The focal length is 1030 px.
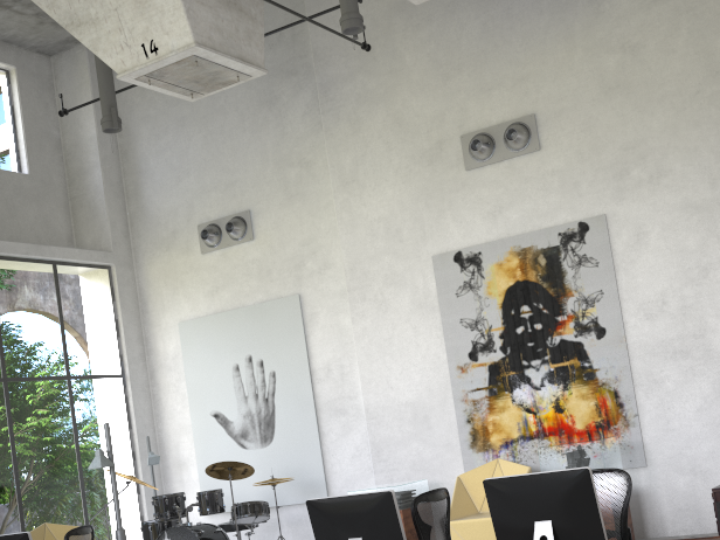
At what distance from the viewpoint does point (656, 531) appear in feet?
38.1

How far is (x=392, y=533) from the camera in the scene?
6.67m

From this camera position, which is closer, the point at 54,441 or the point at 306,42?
the point at 306,42

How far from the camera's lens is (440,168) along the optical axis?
13.4 metres

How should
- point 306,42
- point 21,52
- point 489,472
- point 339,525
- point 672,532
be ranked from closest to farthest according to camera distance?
1. point 339,525
2. point 672,532
3. point 489,472
4. point 306,42
5. point 21,52

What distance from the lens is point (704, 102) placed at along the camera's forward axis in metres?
11.7

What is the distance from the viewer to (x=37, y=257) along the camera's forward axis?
49.7ft

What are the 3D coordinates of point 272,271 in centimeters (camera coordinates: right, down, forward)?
(-129, 4, 1531)

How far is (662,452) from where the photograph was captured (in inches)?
459

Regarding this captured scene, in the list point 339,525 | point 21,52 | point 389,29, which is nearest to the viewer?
point 339,525

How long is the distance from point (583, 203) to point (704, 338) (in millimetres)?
2159

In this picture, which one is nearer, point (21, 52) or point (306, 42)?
point (306, 42)

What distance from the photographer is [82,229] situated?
1681 centimetres

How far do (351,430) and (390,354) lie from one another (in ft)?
4.86

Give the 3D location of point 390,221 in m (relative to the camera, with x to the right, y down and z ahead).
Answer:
(0.42, -0.63, 13.78)

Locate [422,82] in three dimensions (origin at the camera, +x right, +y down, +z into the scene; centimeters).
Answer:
(82, -243, 1367)

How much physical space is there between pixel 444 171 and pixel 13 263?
23804 millimetres

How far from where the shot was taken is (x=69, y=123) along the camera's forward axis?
17.1 metres

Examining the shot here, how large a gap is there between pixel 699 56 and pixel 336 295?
19.0ft

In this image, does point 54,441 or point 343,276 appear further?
point 54,441

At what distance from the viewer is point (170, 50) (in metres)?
10.8

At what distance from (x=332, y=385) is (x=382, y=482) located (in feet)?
5.70

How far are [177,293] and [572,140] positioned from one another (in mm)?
6889
